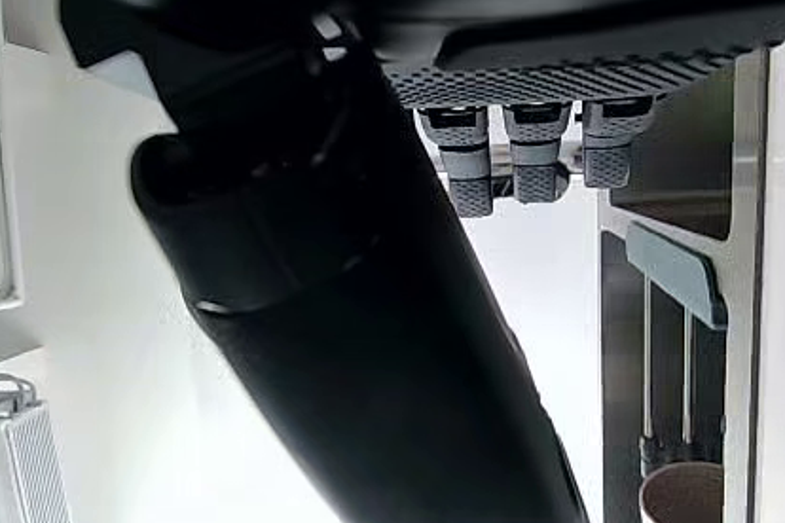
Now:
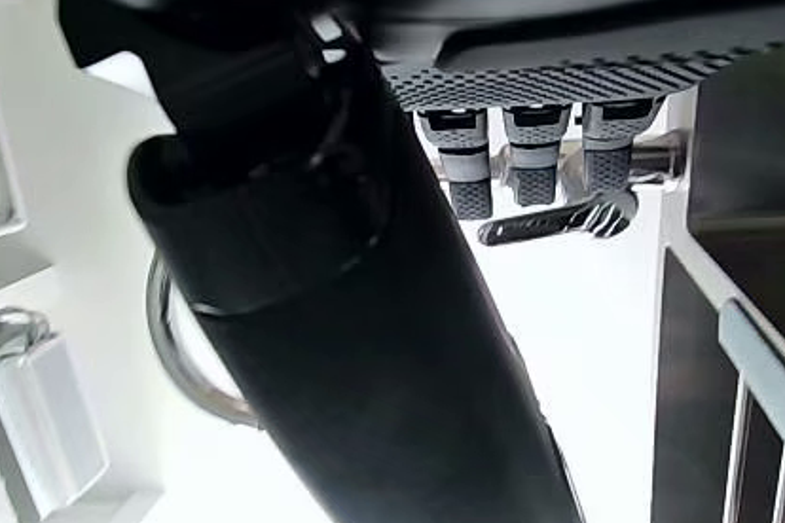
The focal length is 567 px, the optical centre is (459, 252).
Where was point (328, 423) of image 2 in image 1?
on the gripper
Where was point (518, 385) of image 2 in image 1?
on the gripper
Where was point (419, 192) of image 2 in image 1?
on the gripper
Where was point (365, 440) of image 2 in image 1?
on the gripper
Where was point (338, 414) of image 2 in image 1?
on the gripper
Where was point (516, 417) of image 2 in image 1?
on the gripper
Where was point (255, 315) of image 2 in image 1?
on the gripper
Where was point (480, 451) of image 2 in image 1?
on the gripper
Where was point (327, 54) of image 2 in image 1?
on the gripper
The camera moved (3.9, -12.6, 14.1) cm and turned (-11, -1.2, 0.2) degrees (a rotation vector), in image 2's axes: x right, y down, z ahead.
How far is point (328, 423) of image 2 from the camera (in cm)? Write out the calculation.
Same point in image 1: it moves with the camera, so can't triangulate
Depth ≈ 6.4 cm
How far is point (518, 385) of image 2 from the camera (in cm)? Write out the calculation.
Same point in image 1: it moves with the camera, so can't triangulate
Depth ≈ 6.9 cm
